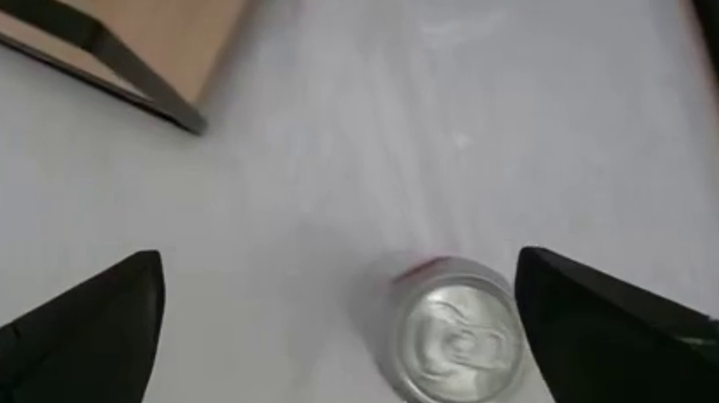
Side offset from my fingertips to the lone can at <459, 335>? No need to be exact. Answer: right 0.06m
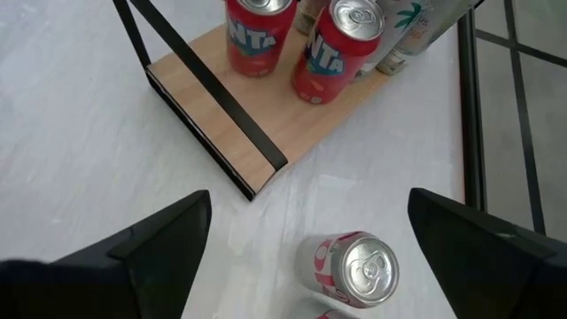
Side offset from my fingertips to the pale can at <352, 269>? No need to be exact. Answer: right 0.05m
